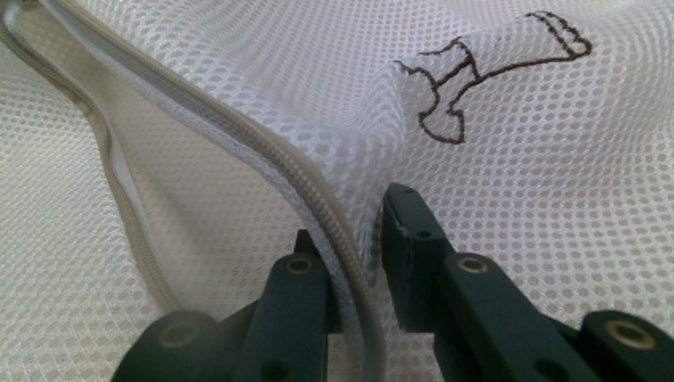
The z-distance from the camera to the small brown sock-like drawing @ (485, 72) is 14.5 centimetres.
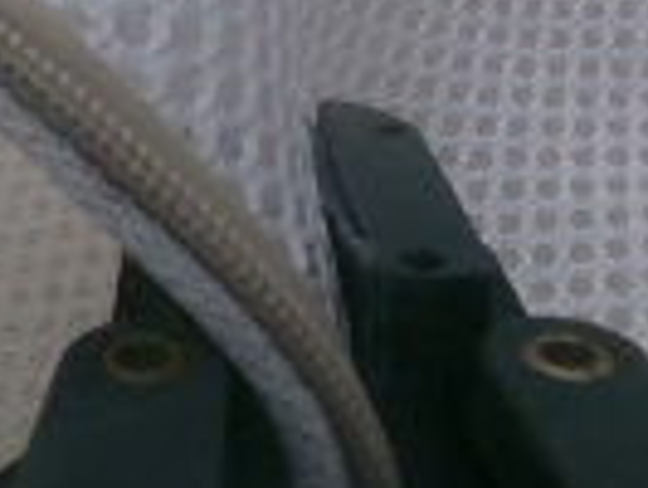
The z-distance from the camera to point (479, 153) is 16.8 centimetres.
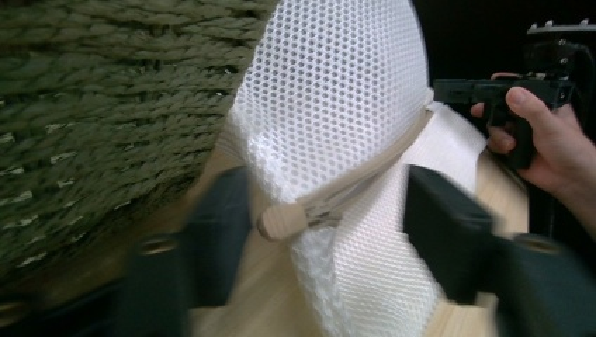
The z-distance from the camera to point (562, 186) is 34.3 centimetres.
